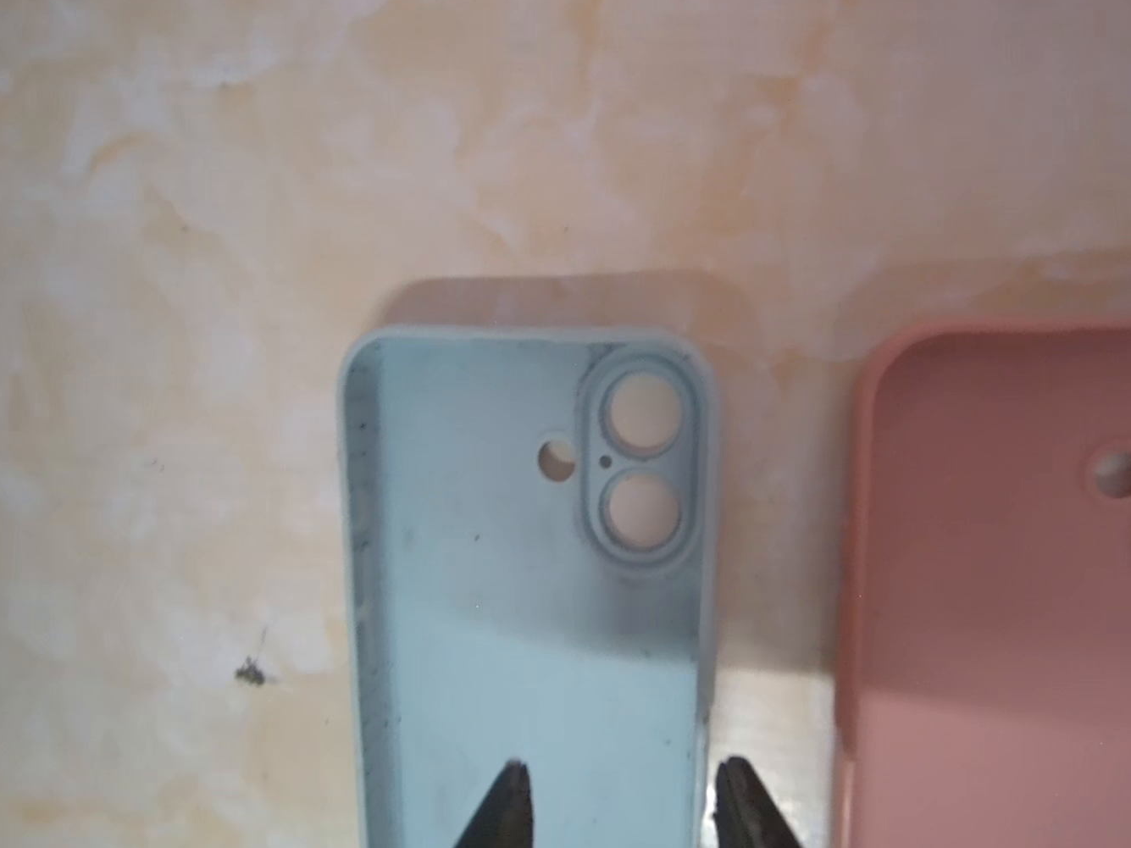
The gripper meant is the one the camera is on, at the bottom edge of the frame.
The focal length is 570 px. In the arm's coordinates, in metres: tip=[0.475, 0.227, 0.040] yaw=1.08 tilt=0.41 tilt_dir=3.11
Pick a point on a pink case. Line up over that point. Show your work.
Pink case: at (1109, 641)
Going straight down, the gripper lands at: (647, 730)
Offset right in the picture ≈ 0.079 m
Offset up in the picture ≈ 0.024 m
Picture right, in the arm's axes = (cos(yaw), sin(yaw)) = (cos(1.08), sin(1.08)) = (0.471, 0.882)
Picture up, in the arm's axes = (-sin(yaw), cos(yaw)) = (-0.882, 0.471)
Move = offset right × picture right + offset up × picture up = 0.079 × (0.471, 0.882) + 0.024 × (-0.882, 0.471) = (0.016, 0.081) m
Goal = tip + move = (0.475, 0.227) + (0.016, 0.081) = (0.491, 0.308) m
Length of the move = √(0.016² + 0.081²) = 0.083 m
Lined up before the move (within 0.02 m)? 0.083 ≥ 0.02, so no
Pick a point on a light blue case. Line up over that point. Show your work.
Light blue case: at (537, 641)
Going straight down, the gripper lands at: (647, 730)
Offset right in the picture ≈ -0.023 m
Offset up in the picture ≈ 0.016 m
Picture right, in the arm's axes = (cos(yaw), sin(yaw)) = (cos(1.08), sin(1.08)) = (0.471, 0.882)
Picture up, in the arm's axes = (-sin(yaw), cos(yaw)) = (-0.882, 0.471)
Move = offset right × picture right + offset up × picture up = -0.023 × (0.471, 0.882) + 0.016 × (-0.882, 0.471) = (-0.025, -0.013) m
Goal = tip + move = (0.475, 0.227) + (-0.025, -0.013) = (0.450, 0.214) m
Length of the move = √((-0.025)² + (-0.013)²) = 0.028 m
Lined up before the move (within 0.02 m)? 0.028 ≥ 0.02, so no
